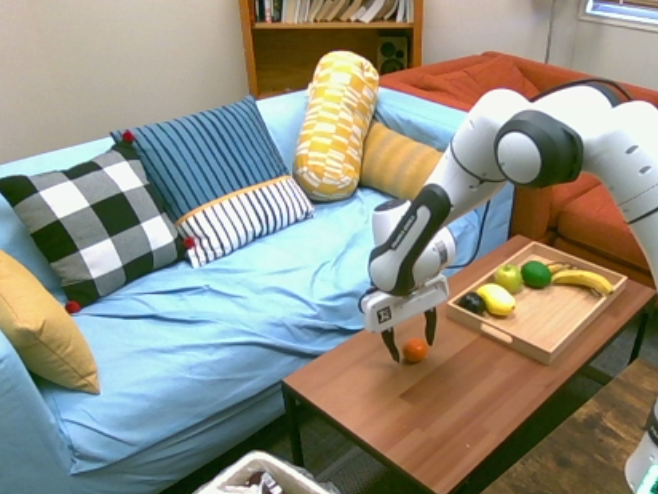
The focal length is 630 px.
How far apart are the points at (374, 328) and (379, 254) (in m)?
0.219
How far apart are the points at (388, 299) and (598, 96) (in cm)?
58.4
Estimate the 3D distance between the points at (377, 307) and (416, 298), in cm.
9.2
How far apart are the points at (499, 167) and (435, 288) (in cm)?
42.9
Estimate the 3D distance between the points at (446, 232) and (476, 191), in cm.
19.5
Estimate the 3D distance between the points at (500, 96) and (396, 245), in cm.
30.2
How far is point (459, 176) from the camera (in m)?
0.985
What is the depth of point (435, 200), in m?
1.002
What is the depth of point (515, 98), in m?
0.912
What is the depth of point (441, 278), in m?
1.328
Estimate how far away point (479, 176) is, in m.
0.972
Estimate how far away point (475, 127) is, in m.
0.942
